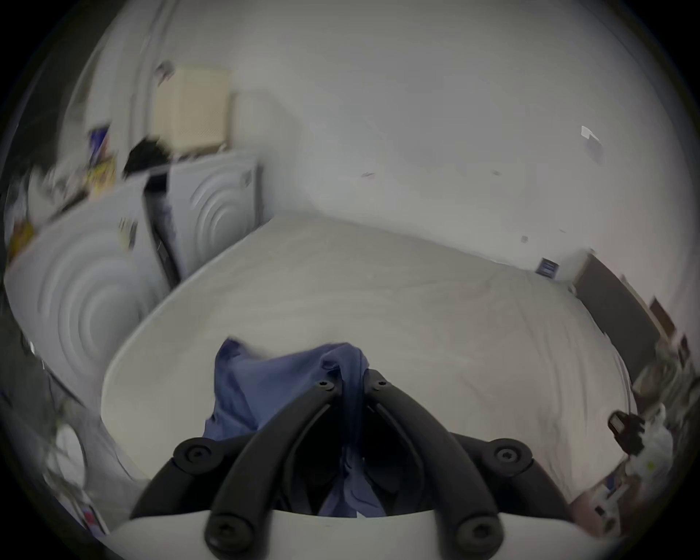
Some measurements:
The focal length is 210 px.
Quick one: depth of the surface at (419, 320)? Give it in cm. 53.9 cm.
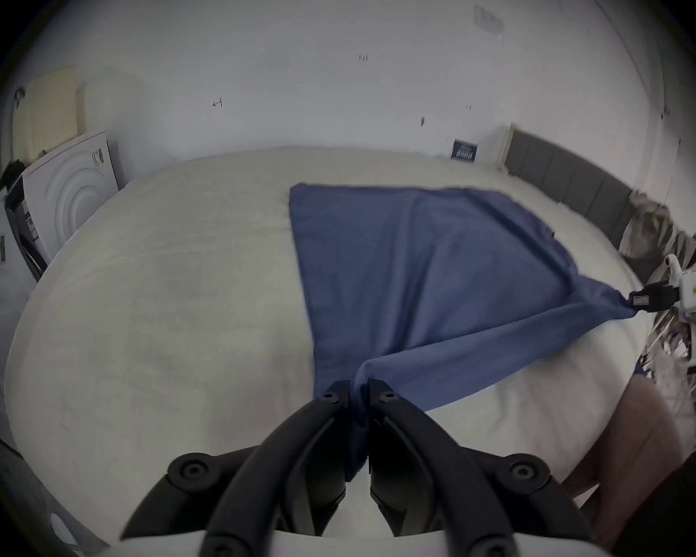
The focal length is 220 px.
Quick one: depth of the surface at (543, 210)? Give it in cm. 57.5 cm.
